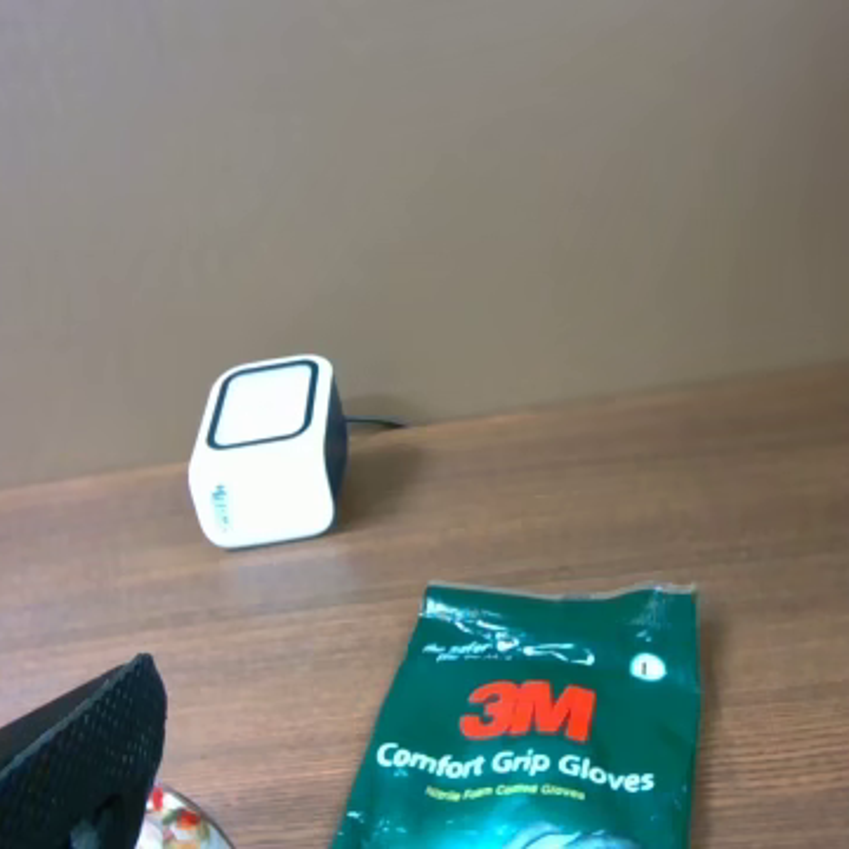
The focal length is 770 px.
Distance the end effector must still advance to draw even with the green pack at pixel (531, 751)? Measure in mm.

About 145 mm.

